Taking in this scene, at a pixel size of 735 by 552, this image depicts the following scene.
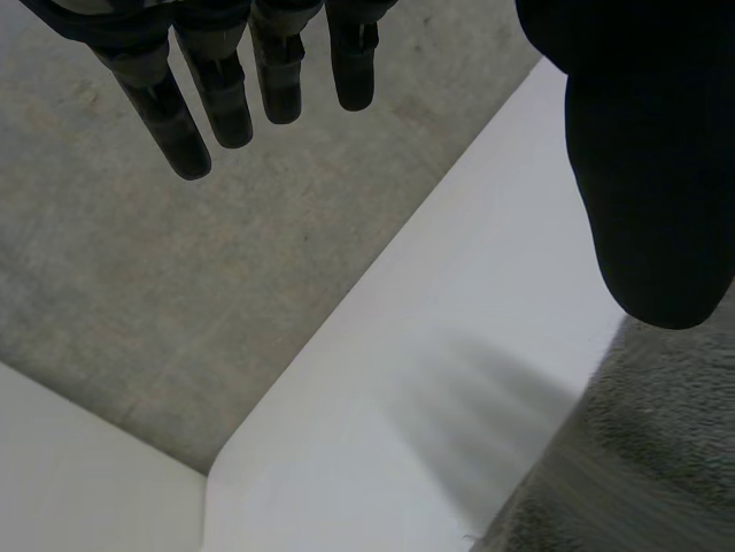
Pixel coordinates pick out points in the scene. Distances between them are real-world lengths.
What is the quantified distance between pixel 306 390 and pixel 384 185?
0.309m

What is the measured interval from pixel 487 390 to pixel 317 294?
385mm

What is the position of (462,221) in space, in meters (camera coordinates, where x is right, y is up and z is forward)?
(0.108, 0.067, 0.519)

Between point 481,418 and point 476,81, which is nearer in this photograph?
point 481,418

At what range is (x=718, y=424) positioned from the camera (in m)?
0.194

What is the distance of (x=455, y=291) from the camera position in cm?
42.7

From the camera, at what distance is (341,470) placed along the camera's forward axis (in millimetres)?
385

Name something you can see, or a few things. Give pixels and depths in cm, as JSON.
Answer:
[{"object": "towel", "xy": [655, 461], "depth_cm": 20.2}]

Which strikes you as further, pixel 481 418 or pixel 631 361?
pixel 481 418

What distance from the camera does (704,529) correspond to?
0.174 m

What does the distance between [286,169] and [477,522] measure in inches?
19.43

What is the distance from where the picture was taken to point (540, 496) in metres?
0.232

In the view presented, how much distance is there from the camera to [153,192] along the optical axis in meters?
0.570

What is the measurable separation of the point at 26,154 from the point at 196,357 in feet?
1.041

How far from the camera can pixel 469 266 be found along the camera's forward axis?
0.438 m

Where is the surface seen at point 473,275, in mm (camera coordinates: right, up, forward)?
(97, 4, 419)

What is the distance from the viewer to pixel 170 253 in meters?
0.590
